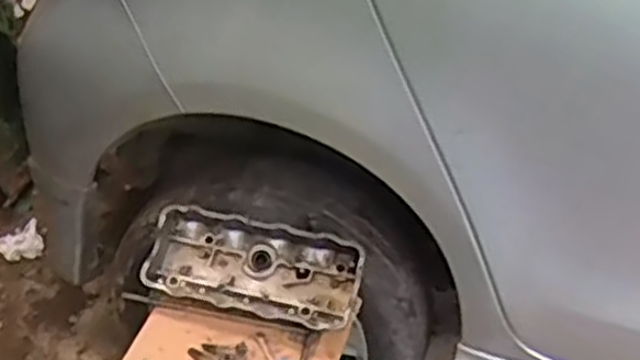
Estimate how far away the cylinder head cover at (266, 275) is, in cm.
126.1
